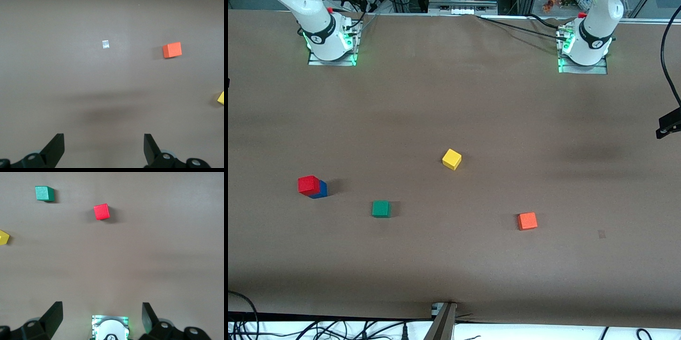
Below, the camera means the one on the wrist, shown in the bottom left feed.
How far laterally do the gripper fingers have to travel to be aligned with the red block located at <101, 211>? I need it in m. left: 0.028
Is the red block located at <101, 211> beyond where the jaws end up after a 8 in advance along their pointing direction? yes
